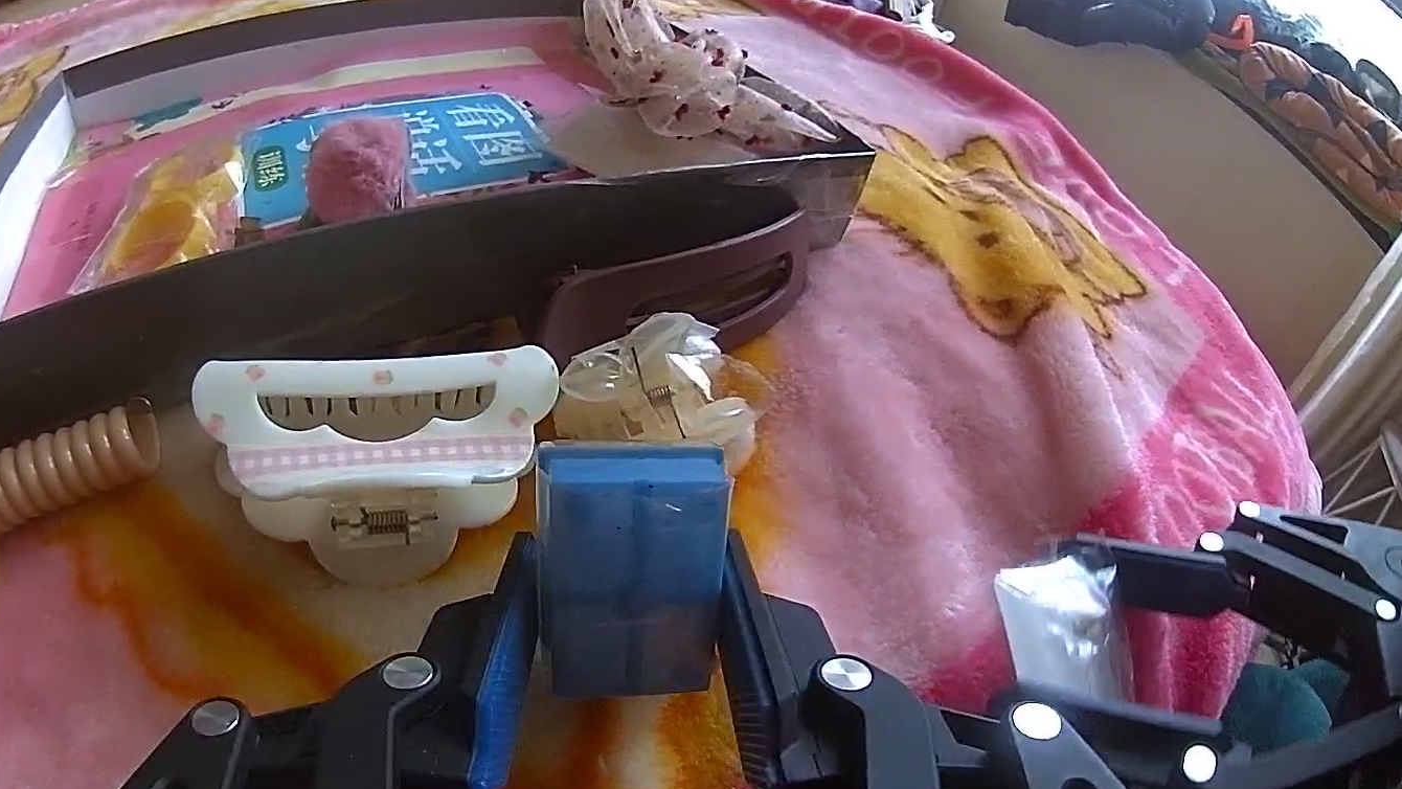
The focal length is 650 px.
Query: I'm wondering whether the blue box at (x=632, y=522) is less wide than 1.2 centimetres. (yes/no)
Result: No
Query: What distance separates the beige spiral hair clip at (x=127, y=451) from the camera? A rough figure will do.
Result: 11 centimetres
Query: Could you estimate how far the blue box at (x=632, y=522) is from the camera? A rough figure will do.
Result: 10 centimetres
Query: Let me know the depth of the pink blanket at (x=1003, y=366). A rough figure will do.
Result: 19 centimetres
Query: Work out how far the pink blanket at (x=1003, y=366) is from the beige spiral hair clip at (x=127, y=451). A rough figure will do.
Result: 25 centimetres
